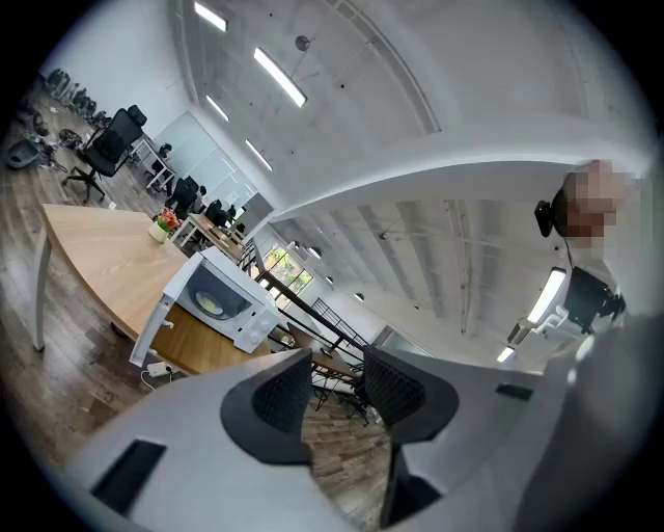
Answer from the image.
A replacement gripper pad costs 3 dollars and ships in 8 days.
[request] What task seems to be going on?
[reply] Someone seems to be using a hand-held gripper near a microwave on a table, though the exact task isn't clear.
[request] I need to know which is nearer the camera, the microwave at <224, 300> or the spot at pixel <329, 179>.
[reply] microwave at <224, 300>
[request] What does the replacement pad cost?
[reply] 3 dollars
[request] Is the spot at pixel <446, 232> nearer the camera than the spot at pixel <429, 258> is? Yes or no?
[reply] yes
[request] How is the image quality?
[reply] It's a brightly lit, fairly clear fisheye view with strong distortion and dark corners.
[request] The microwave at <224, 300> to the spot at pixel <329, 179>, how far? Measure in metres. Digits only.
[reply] 3.79
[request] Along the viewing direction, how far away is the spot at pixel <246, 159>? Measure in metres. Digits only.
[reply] 4.19
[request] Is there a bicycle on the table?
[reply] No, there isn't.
